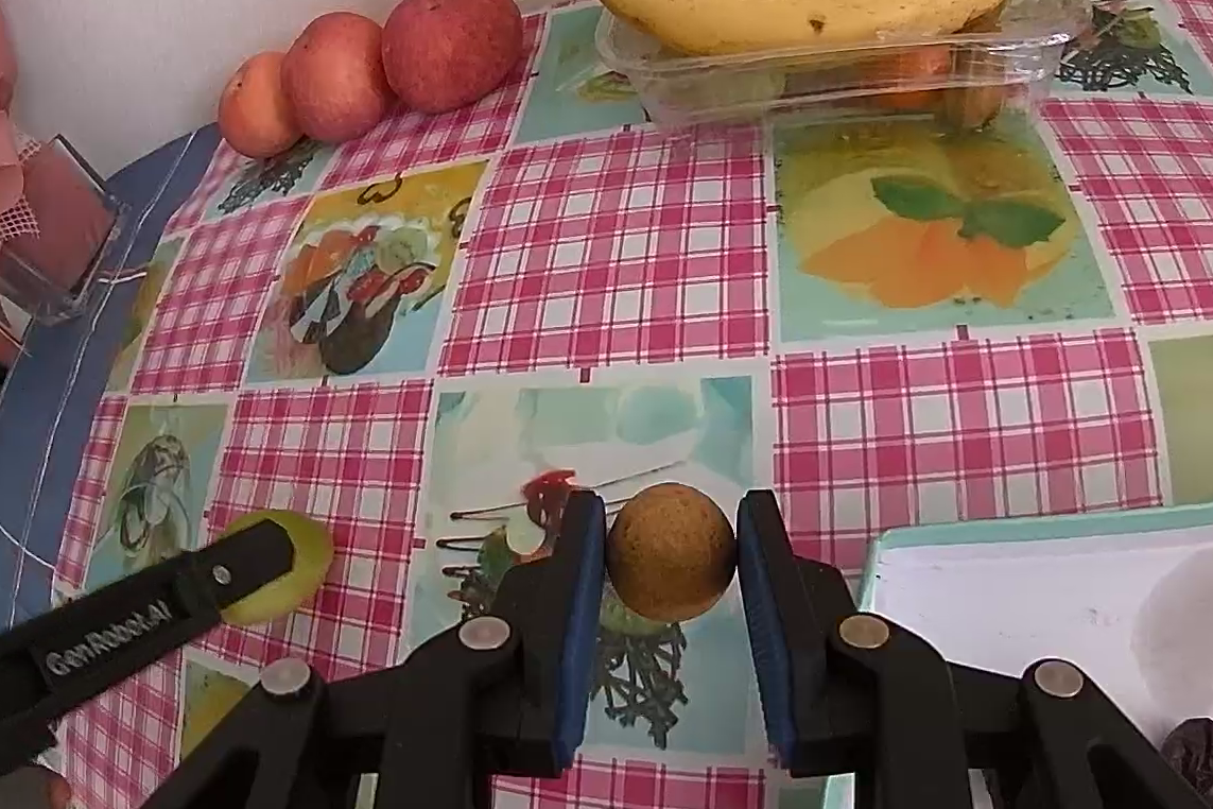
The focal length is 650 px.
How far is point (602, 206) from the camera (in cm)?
25.7
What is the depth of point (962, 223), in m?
0.210
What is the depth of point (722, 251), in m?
0.228
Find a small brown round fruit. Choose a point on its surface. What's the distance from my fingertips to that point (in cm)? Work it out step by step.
Where the fingertips would meet: at (668, 522), depth ≈ 12.9 cm
Small brown round fruit: at (669, 540), depth ≈ 11.2 cm
Forward = object depth - fingertip depth = 11.2 - 12.9 = -1.7 cm
Right of the fingertips ≈ 0.0 cm
Down from the fingertips ≈ -0.2 cm
Straight-line distance = √(forward² + right² + down²) = √((-1.7)² + 0.0² + (-0.2)²) = 1.7 cm
